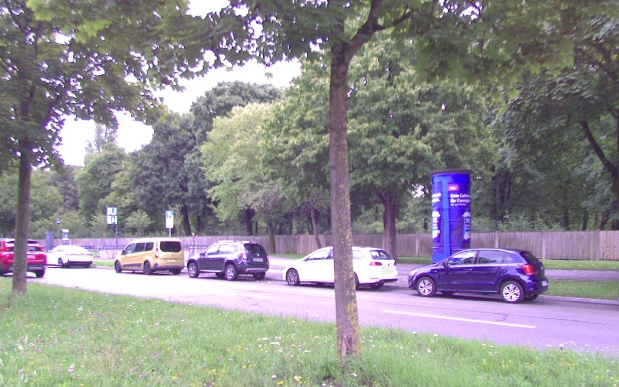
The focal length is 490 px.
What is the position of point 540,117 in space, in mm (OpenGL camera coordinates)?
(6730, 2137, -14448)

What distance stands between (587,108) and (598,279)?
715 centimetres

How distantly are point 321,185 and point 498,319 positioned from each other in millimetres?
20313

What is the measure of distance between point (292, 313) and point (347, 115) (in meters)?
6.57

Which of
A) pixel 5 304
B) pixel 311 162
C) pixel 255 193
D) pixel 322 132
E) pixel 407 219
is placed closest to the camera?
pixel 5 304

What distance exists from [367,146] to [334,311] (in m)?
11.8

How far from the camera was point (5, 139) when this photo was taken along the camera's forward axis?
942 cm

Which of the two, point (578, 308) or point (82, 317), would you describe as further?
point (578, 308)

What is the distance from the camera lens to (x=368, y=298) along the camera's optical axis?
13.8 m

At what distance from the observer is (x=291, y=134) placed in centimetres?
2386

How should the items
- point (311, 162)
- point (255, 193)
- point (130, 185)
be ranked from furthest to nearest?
point (130, 185) → point (255, 193) → point (311, 162)

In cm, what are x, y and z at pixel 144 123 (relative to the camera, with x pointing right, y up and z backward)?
(-417, 172, -1276)

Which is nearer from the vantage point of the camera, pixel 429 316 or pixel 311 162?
pixel 429 316

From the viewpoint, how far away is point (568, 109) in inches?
483

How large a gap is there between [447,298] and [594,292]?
13.4ft

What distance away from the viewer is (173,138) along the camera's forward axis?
2488 inches

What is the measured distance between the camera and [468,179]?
57.8 feet

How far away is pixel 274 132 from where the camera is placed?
2543 cm

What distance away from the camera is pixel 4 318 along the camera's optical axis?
8121 millimetres

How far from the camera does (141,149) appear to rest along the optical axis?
209ft

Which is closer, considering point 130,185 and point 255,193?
point 255,193

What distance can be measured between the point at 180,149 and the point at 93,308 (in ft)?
182

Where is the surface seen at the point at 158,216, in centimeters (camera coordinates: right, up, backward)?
(-2191, -334, -7213)
